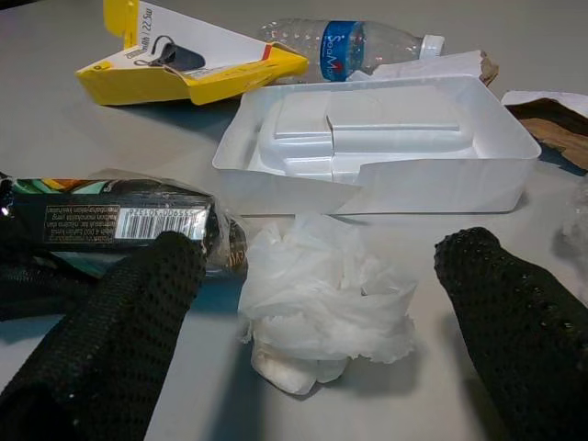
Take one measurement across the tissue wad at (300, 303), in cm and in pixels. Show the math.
Physical span ≈ 5.2 cm
Edges: (242, 325), (398, 268)
Apparent span = √((398 - 242)² + (325 - 268)²) = 166 px
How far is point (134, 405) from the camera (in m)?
0.064
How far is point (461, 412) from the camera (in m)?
0.107
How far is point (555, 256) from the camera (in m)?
0.143
